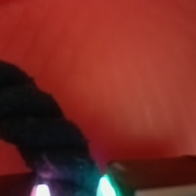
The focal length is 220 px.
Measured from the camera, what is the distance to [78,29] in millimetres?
86

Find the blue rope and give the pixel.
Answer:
[23, 117]

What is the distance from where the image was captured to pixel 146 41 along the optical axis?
0.288ft

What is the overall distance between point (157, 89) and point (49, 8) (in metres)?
0.053

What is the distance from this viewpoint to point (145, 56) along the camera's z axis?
3.44 inches

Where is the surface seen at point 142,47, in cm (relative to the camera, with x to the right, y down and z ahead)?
(1.7, -2.0, 8.8)

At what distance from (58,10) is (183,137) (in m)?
0.070

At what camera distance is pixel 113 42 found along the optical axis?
87 mm

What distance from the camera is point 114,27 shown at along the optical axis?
0.087 metres

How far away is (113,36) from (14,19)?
0.040 metres

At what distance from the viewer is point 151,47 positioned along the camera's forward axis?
8.8 cm

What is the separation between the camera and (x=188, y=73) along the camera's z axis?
8.8 centimetres

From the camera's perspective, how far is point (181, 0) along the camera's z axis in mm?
90

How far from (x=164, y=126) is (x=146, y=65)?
0.025 meters

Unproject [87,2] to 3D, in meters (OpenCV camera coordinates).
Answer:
(-0.004, -0.038, 0.087)
